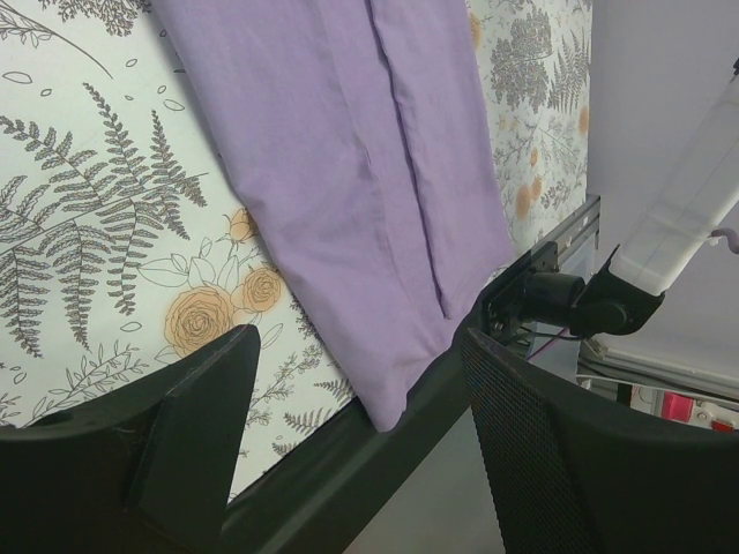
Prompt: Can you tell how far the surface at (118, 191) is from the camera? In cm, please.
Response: 19.7 cm

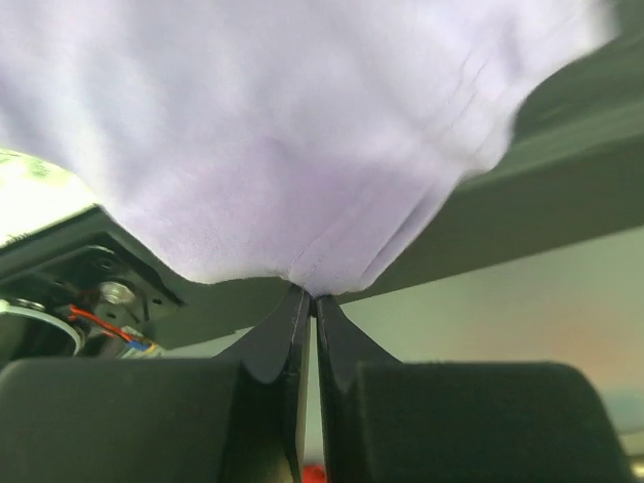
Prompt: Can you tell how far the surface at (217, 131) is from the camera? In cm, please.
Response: 16.3 cm

